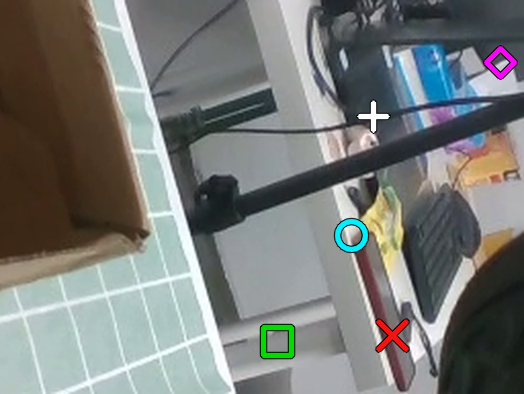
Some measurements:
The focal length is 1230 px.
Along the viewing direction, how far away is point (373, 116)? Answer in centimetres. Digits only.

125.1

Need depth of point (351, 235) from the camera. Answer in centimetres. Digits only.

109.6

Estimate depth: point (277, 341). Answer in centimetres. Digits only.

115.3

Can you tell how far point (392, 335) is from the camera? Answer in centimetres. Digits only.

111.2

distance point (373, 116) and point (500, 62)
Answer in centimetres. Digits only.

55.9

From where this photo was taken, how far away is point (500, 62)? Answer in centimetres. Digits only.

175.4

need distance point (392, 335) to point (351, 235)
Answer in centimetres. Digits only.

10.0

